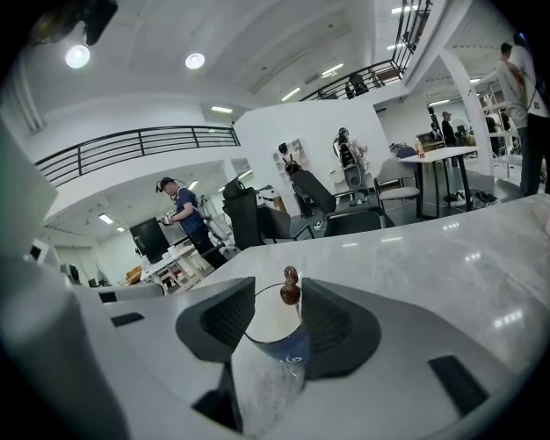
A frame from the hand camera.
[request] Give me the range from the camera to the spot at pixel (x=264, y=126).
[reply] 3.258 m or so.
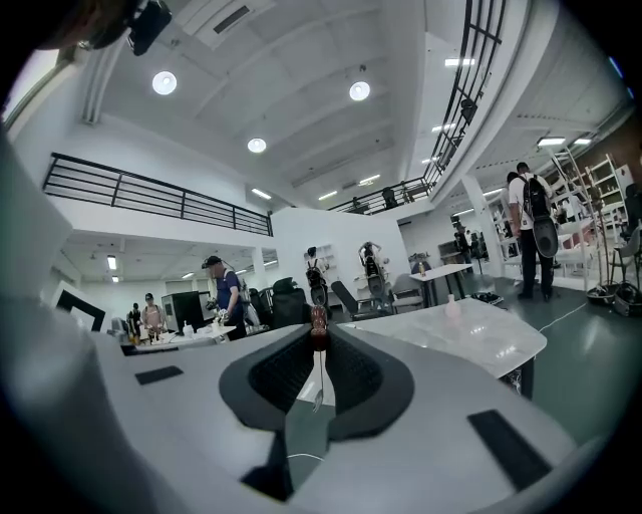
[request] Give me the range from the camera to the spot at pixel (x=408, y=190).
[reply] 4.791 m or so.
